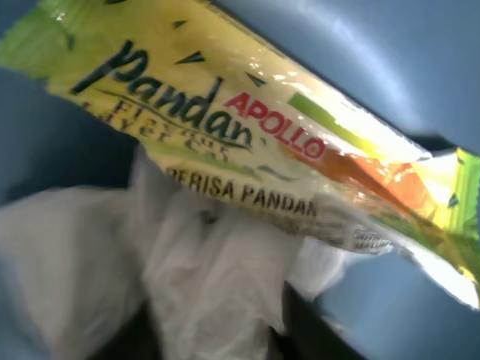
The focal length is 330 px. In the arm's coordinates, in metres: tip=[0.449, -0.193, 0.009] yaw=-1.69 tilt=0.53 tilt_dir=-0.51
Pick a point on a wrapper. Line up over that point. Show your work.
Wrapper: pixel (258, 136)
Where the gripper would land: (219, 295)
Error right in the image ≈ 0.008 m
Error up in the image ≈ 0.045 m
Image right, in the arm's axes = (cos(yaw), sin(yaw)) = (cos(-1.69), sin(-1.69)) = (-0.119, -0.993)
Image up, in the arm's axes = (-sin(yaw), cos(yaw)) = (0.993, -0.119)
Move = error right * image right + error up * image up = 0.008 * (-0.119, -0.993) + 0.045 * (0.993, -0.119) = (0.044, -0.013) m
New position = tip + move = (0.449, -0.193) + (0.044, -0.013) = (0.493, -0.206) m
Distance to move = sqrt(0.044^2 + (-0.013)^2) = 0.046 m
Lined up before moving (within 0.02 m)? 0.046 >= 0.02, so no
